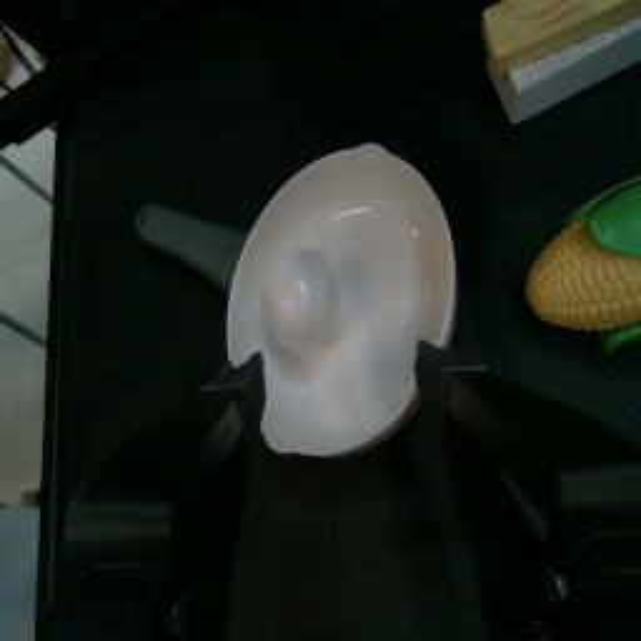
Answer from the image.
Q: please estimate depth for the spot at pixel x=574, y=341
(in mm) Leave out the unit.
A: 187
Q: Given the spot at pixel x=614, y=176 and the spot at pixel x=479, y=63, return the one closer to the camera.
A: spot at pixel x=614, y=176
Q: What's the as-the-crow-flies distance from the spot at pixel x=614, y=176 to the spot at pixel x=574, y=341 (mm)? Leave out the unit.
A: 73
